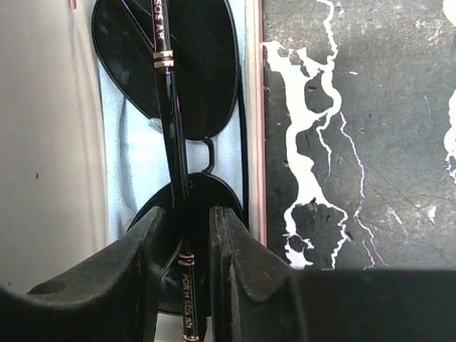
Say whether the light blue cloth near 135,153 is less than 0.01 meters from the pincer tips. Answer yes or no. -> no
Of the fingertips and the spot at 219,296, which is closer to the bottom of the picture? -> the spot at 219,296
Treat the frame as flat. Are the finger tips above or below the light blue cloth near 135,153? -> below
